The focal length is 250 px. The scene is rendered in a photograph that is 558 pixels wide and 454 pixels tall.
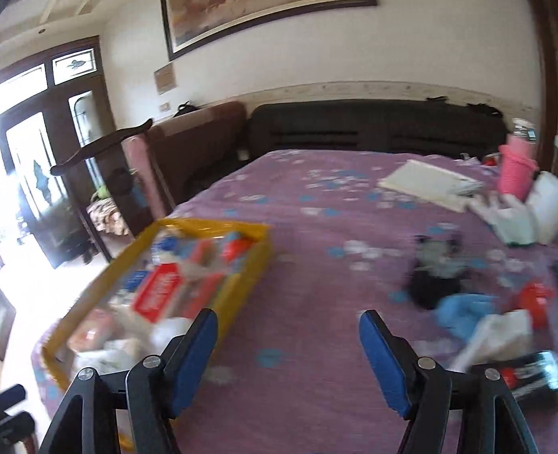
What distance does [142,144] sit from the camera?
44.68 inches

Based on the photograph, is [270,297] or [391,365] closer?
[391,365]

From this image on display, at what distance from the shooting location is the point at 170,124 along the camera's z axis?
4.237ft

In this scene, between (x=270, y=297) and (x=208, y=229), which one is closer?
(x=270, y=297)

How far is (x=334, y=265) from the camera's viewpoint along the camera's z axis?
0.979 feet

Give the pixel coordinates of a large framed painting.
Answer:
[268, 8]

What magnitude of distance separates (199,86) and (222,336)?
7.607ft

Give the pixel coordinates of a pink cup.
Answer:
(517, 168)

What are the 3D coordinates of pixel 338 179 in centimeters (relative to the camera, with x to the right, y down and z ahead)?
(12.9, -10.6, 52.9)

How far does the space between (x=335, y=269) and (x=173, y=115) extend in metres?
2.571

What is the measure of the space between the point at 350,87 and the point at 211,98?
3.997ft

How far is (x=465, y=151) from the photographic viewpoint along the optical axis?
3.595 ft

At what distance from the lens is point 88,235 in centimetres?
231.1

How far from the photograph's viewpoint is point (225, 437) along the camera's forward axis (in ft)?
0.466

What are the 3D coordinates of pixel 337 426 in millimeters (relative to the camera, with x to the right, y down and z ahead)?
(44, 153, 140)

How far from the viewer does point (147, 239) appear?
1.271 feet

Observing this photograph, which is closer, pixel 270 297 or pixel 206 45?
pixel 270 297

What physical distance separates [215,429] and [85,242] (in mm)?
3018

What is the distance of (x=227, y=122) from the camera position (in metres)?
1.674

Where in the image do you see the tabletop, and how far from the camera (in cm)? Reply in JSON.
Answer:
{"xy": [323, 251], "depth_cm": 32.5}

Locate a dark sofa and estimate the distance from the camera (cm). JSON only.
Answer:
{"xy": [376, 130], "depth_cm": 133.4}
